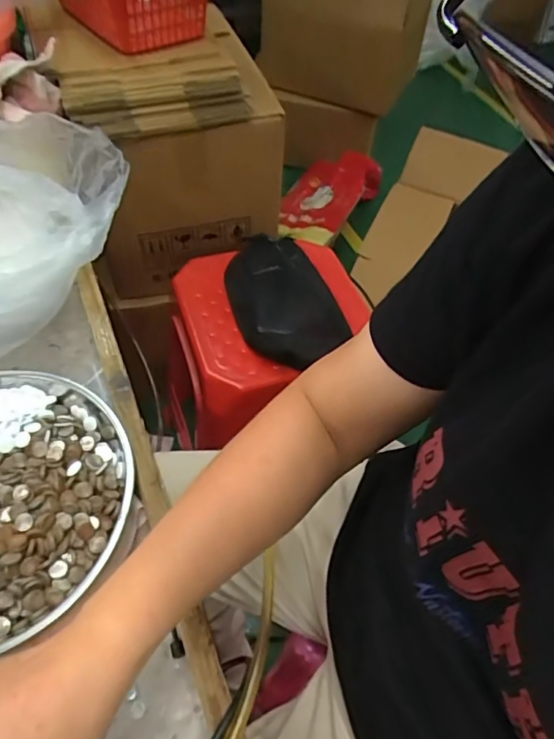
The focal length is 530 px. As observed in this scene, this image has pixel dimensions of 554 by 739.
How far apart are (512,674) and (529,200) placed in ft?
0.72

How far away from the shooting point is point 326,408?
0.37 m

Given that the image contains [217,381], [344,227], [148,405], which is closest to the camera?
[217,381]

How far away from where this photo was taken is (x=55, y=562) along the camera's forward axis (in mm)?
377

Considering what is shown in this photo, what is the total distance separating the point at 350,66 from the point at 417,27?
10.00 inches

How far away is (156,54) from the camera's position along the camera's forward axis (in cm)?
75.8

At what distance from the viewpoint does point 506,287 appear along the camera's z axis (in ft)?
0.84

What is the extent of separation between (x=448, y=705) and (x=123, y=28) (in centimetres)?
86.1

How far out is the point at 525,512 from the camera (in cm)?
24.7

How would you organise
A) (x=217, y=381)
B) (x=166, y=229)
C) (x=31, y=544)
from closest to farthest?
(x=31, y=544), (x=217, y=381), (x=166, y=229)

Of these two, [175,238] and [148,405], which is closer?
[175,238]

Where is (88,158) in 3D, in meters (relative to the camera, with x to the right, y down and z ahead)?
(-0.194, -0.217, 0.544)

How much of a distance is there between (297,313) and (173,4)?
17.93 inches

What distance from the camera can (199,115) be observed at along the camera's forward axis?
0.76 m

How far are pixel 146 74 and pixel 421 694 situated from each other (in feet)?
2.50

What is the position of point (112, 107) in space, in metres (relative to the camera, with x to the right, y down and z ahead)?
(-0.220, -0.351, 0.709)

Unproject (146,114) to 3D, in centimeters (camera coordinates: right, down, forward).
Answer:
(-17.9, -34.8, 72.3)

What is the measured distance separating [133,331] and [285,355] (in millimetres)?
412

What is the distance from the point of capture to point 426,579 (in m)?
0.30

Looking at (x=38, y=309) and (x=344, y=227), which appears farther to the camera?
(x=344, y=227)

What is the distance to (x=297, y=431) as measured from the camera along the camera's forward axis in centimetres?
36.5

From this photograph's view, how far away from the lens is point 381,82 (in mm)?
1450

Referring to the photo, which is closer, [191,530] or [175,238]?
[191,530]
